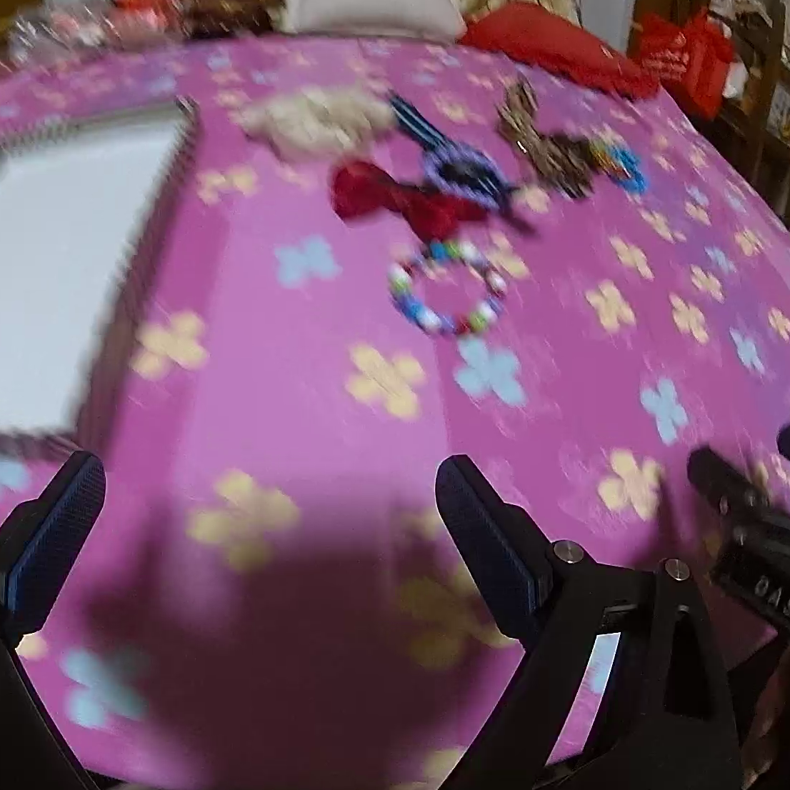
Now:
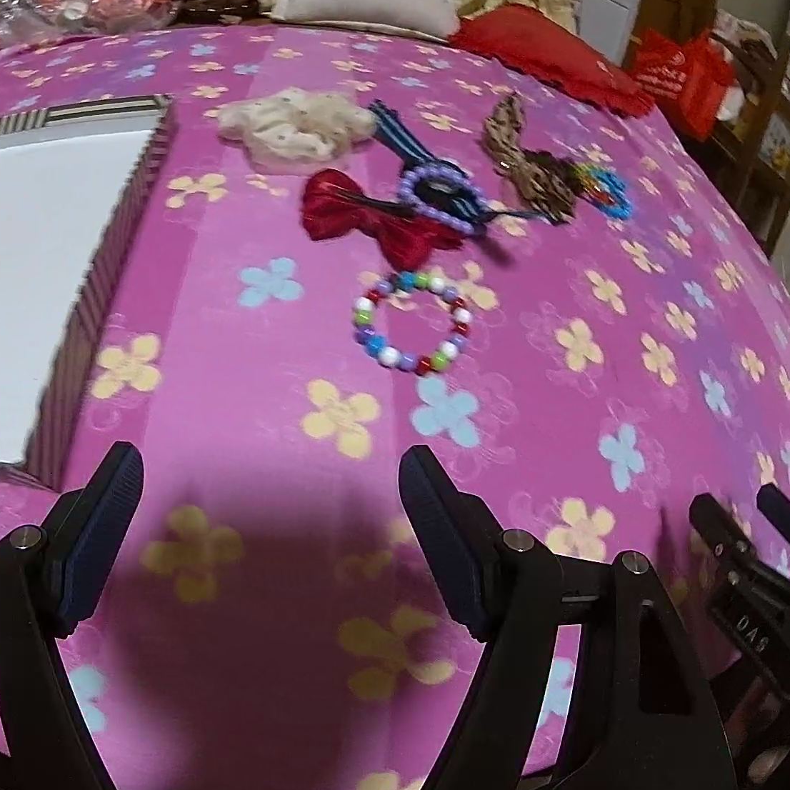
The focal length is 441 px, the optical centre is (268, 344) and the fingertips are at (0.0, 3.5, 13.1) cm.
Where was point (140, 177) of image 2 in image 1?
[171, 173]
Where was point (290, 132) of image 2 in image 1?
[314, 127]
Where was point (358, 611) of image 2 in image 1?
[416, 574]
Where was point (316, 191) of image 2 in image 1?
[344, 178]
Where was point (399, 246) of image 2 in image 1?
[428, 222]
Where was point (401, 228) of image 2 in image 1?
[428, 206]
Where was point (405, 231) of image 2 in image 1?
[433, 209]
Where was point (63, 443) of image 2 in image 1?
[107, 417]
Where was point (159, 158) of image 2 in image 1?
[188, 159]
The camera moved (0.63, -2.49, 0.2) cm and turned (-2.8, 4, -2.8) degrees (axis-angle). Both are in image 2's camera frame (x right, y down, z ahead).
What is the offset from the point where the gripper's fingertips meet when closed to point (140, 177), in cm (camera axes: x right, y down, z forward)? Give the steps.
Same point in image 1: (171, 173)
Lens distortion: large, but it mostly cancels out here
Corrected for the turn = (171, 173) rotated by (2.8, -4, 2.8) degrees = (145, 139)
Parallax in y = 139 − 177 = -38 px
Pixels from centre = 139 − 344 = -205 px
Depth = (focal length × move down − pixels from centre × move ahead) / parallax = (441 × (-2.49) − (-205) × 0.2) / (-38) = (-1098.09 − (-41)) / (-38) = -1057.09 / (-38) = 27.8 cm
Right of the camera ≈ -8.8 cm
Down from the camera ≈ -11.5 cm
From the fingertips = (right, down, depth) − fingertips = (-8.8, -11.5, 27.8) − (0.0, 3.5, 13.1) = (-8.8, -15.0, 14.7) cm
Between the fingers? no
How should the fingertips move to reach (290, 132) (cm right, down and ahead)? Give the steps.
Same point in image 1: (314, 127)
Lens distortion: too large to triangulate
Depth by eye ≈ 31.0 cm
Right of the camera ≈ 1.7 cm
Down from the camera ≈ -16.3 cm
From the fingertips = (right, down, depth) − fingertips = (1.7, -16.3, 31.0) − (0.0, 3.5, 13.1) = (1.7, -19.8, 17.9) cm
Between the fingers? no
